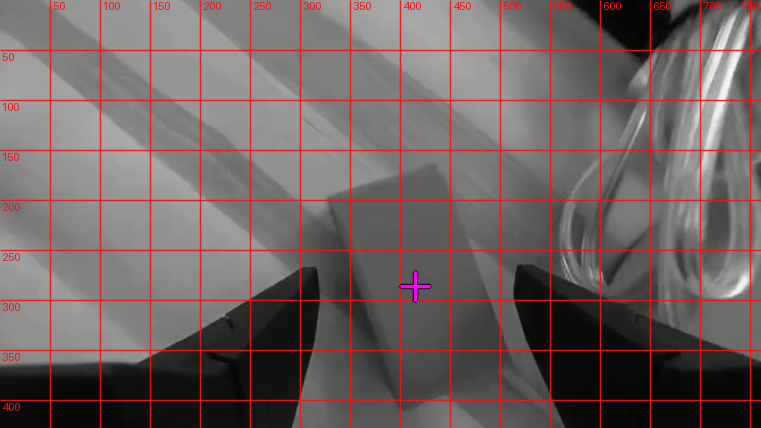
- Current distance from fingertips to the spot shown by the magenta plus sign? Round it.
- 0.01 meters
